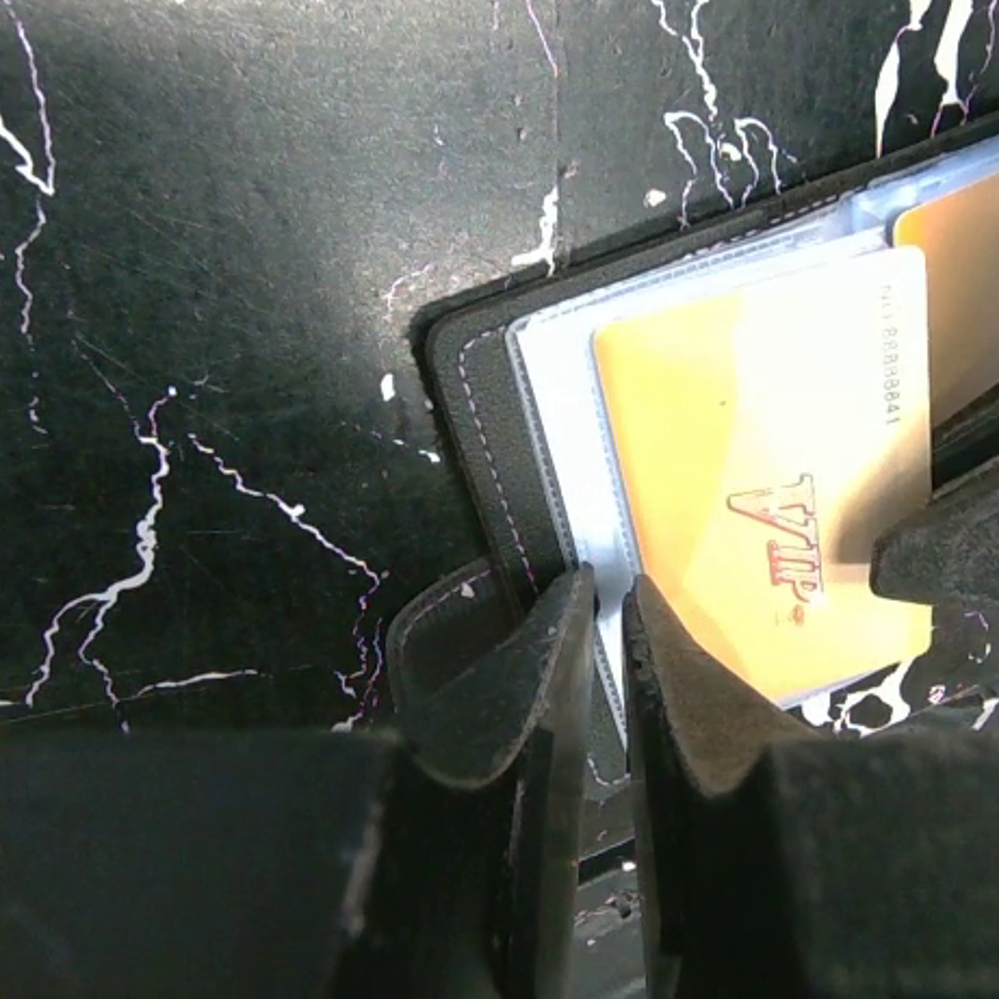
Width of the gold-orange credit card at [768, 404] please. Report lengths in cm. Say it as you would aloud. five centimetres
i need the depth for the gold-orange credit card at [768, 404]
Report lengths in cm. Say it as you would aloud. fourteen centimetres
